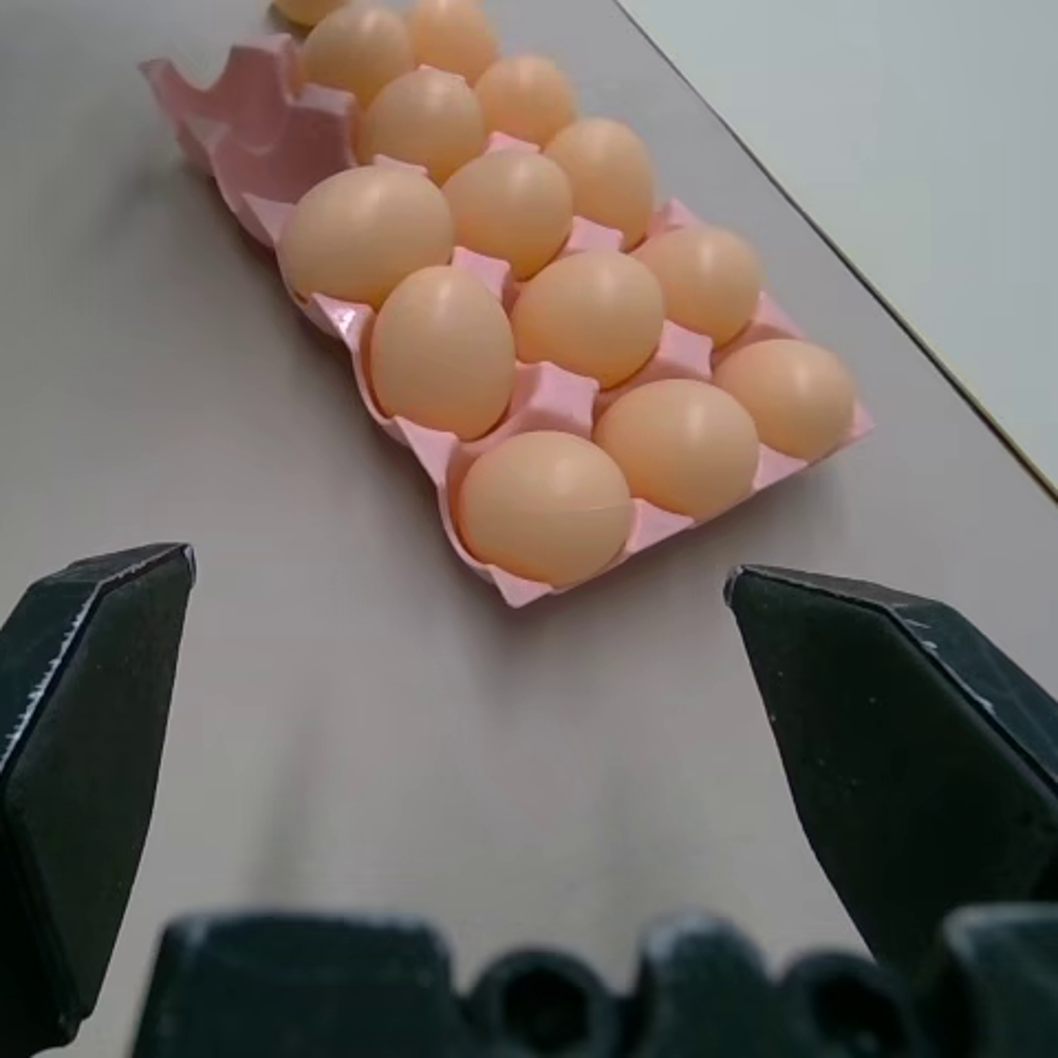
Side to side, the width of the egg near (543, 501) is about four centimetres.
